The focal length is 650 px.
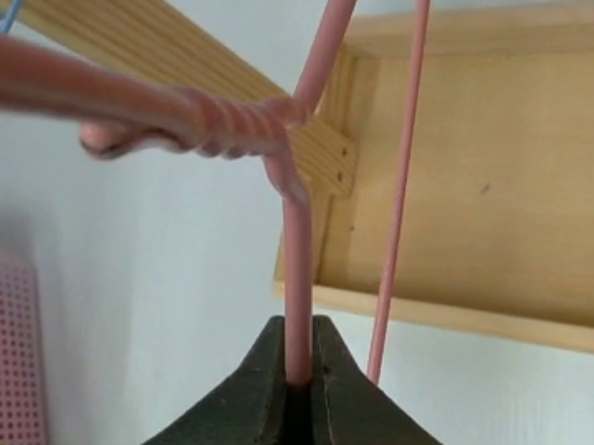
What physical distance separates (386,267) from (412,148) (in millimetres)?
103

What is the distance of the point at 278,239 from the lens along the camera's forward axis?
1.925ft

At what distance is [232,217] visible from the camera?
619mm

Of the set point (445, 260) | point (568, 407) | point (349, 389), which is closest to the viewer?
point (349, 389)

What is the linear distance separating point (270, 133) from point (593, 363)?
16.24 inches

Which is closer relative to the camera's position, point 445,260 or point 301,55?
point 445,260

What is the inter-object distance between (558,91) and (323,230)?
216 mm

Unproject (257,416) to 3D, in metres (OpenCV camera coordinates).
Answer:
(-0.005, 0.026, 0.086)

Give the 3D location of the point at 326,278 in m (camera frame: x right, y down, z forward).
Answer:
(0.025, 0.048, 0.550)

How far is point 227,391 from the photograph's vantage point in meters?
0.096

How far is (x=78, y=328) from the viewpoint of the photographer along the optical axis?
69.5 cm

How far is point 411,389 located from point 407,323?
0.221ft

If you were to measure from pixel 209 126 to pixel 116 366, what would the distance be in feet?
2.021

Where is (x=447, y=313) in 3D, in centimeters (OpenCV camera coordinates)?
(10.5, 6.3, 44.7)

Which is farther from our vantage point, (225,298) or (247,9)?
(247,9)

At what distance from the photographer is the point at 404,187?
52.3 cm

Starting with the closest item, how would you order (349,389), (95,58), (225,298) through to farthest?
(349,389) → (95,58) → (225,298)

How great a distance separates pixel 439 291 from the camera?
499 mm

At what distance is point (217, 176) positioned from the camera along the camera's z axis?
0.638 m

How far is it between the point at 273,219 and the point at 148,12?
0.920 feet

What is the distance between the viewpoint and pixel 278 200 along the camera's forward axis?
595 millimetres

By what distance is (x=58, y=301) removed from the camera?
0.717 metres
